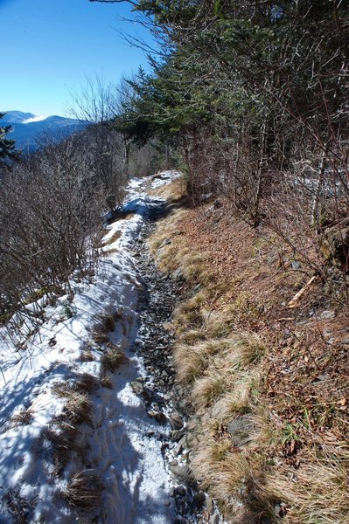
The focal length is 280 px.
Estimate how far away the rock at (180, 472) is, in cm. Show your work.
Edge pixels: (169, 469), (189, 472)
Physical size ~ 20.9 cm
Size in the image = sqrt((189 - 169)**2 + (472 - 469)**2) = 20 px
Distance from the camera = focal length * physical size / size in the image = 280 * 20.9 / 20 = 292.6 cm
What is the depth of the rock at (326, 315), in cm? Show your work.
Edge pixels: (319, 315), (335, 315)
Physical size ~ 18.1 cm
Size in the image = 335 - 319 = 16 px
Distance from the camera = focal length * physical size / size in the image = 280 * 18.1 / 16 = 316.8 cm
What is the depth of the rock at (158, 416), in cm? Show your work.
Edge pixels: (148, 410), (165, 421)
Physical size ~ 24.5 cm
Size in the image = sqrt((165 - 148)**2 + (421 - 410)**2) = 20 px
Distance from the camera = focal length * physical size / size in the image = 280 * 24.5 / 20 = 343.0 cm
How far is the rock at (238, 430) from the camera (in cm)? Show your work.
Edge pixels: (240, 416), (240, 444)
Physical size ~ 27.7 cm
Size in the image = 444 - 416 = 28 px
Distance from the camera = focal length * physical size / size in the image = 280 * 27.7 / 28 = 277.0 cm
